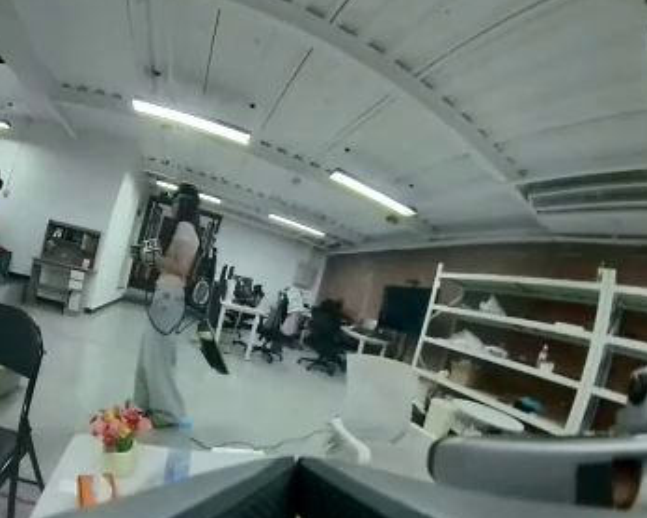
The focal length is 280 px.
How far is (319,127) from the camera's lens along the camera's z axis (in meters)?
3.043

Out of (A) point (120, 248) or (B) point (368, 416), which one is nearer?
(B) point (368, 416)

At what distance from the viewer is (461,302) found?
3.763 m

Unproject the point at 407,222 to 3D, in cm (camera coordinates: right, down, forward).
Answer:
(134.2, -60.2, 455.2)

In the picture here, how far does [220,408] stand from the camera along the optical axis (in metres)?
1.970

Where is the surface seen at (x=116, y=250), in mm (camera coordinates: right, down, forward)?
(-3592, -290, 4232)

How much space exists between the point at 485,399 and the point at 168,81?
4.358m

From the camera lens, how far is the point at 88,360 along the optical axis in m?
1.933

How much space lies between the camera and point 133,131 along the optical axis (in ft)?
11.902

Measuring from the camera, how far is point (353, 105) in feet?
8.470

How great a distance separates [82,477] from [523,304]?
3986 millimetres

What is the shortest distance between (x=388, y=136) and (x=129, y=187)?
163.13 inches

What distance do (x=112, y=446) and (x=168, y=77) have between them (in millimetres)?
2894

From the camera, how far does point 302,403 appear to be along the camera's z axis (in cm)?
264.2

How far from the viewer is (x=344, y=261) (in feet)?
21.993

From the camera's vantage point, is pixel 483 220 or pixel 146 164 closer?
pixel 483 220

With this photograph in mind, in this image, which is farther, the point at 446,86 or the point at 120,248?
the point at 120,248

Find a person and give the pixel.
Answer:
(178, 315)
